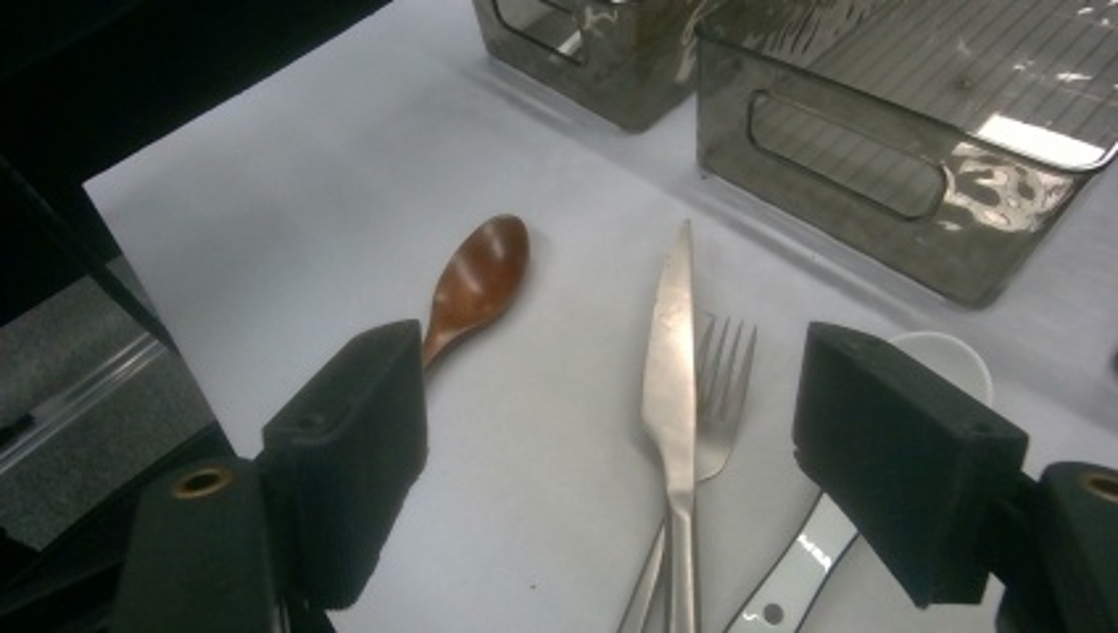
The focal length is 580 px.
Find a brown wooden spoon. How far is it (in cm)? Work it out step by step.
Location: (483, 272)
Edges: (441, 274), (502, 311)
Size in pixels = √((502 − 441)² + (311 − 274)²) = 71 px
Actual size ≈ 3.5 cm
Depth = focal length × actual size / size in pixels = 580 × 3.5 / 71 = 28.6 cm
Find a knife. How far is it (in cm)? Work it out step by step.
Location: (668, 415)
Edges: (647, 427), (694, 427)
Size in pixels = 694 − 647 = 47 px
Actual size ≈ 1.8 cm
Depth = focal length × actual size / size in pixels = 580 × 1.8 / 47 = 22.2 cm
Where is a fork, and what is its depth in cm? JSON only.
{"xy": [723, 375], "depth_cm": 23.8}
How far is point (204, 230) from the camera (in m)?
0.352
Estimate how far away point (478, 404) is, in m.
0.252
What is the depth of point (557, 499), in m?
0.223
